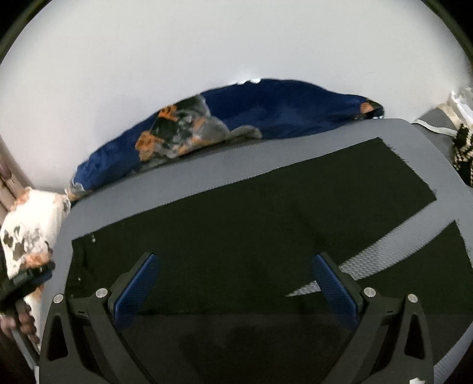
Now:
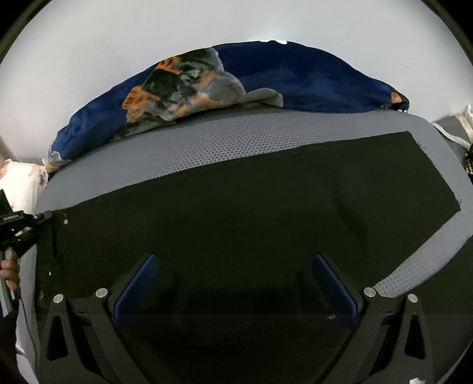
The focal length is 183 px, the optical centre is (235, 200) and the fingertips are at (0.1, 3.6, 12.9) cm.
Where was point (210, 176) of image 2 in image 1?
[206, 200]
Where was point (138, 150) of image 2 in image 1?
[150, 182]
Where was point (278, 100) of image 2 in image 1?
[257, 133]
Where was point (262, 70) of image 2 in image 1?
[240, 111]
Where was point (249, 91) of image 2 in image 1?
[232, 129]
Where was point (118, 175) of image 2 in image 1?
[136, 203]
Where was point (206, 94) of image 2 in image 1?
[199, 136]
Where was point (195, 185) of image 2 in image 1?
[194, 207]
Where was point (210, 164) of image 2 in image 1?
[205, 191]
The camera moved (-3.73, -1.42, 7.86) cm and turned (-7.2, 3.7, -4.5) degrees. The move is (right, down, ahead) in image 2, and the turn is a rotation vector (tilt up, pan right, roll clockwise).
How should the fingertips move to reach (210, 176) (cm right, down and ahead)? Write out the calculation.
Same point in image 1: (206, 200)
Lens distortion: small
With the camera's turn undone = (206, 200) rotated by (7.2, -3.7, 4.5) degrees = (194, 174)
Parallax in x = 194 - 210 = -16 px
Pixels from centre = 194 - 235 = -41 px
Depth = (focal length * move right - pixels from centre * move ahead) / parallax = (183 * (-3.73) - (-41) * 7.86) / (-16) = (-682.59 - (-322.26)) / (-16) = -360.33 / (-16) = 22.5 cm
Right of the camera = (x - centre x) * depth / focal length = (210 - 235) * 22.5 / 183 = -3.1 cm
Down from the camera = (y - centre y) * depth / focal length = (176 - 200) * 22.5 / 183 = -3.0 cm
Offset = (right, down, depth) - fingertips = (-3.1, -3.0, 22.5) - (0.1, 3.6, 12.9) = (-3.2, -6.6, 9.6) cm
Between the fingers? no
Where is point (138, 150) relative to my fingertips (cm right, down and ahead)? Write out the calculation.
Same point in image 1: (150, 182)
Lens distortion: too large to triangulate
Depth by eye: about 28.3 cm
Right of the camera: about -17.1 cm
Down from the camera: about -8.8 cm
Offset = (right, down, depth) - fingertips = (-17.1, -8.8, 28.3) - (0.1, 3.6, 12.9) = (-17.2, -12.4, 15.4) cm
Between the fingers? no
